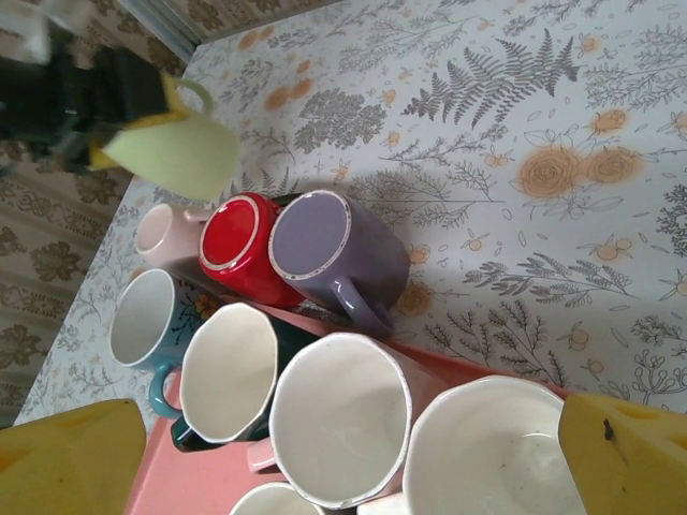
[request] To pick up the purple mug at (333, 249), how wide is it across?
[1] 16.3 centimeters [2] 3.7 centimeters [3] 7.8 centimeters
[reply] 3
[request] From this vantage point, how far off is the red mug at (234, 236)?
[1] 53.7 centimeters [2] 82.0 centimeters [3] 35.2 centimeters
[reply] 3
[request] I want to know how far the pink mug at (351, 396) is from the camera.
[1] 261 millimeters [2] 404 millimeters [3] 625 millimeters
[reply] 1
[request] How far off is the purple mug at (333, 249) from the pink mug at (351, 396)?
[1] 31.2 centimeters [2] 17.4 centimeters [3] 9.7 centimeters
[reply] 3
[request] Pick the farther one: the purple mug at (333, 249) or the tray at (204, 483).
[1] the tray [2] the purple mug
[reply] 1
